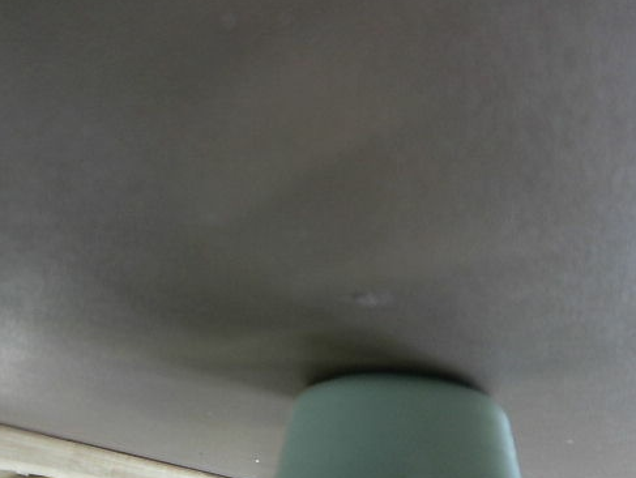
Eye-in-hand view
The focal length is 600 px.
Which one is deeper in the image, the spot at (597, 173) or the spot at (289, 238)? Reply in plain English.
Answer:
The more distant is the spot at (289, 238).
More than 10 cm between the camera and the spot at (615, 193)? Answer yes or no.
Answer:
No
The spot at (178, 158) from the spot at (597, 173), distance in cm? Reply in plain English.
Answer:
Estimated: 5.0 cm.
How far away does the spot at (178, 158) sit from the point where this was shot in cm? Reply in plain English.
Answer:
Estimated at 7.5 cm.
